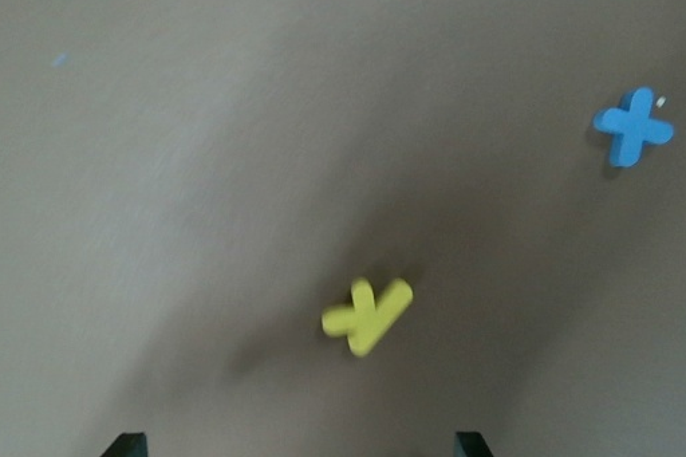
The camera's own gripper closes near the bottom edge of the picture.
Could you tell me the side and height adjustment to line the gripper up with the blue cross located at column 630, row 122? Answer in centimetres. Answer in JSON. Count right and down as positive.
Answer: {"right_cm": 13, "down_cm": -11}
